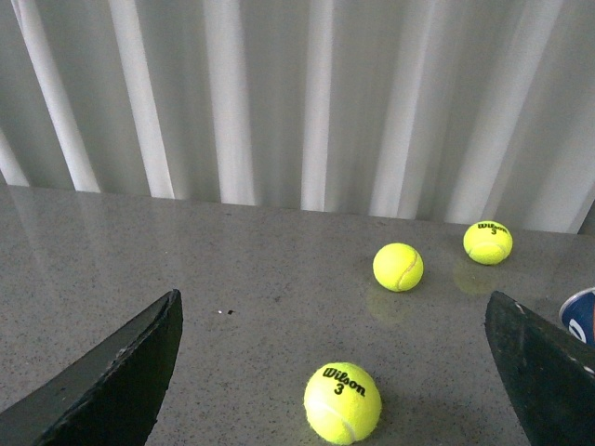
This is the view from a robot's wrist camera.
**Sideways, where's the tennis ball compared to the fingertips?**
right by 0.028 m

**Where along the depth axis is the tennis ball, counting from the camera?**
0.307 m

